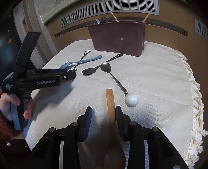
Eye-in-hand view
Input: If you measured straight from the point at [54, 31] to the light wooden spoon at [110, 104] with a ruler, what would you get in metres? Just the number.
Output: 0.697
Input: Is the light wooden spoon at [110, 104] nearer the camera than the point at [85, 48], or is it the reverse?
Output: light wooden spoon at [110, 104]
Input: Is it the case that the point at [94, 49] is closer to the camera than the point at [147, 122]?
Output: No.
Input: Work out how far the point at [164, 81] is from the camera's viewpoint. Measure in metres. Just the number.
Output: 0.136
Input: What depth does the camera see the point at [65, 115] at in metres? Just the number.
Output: 0.133
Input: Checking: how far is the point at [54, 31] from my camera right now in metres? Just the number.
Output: 0.430
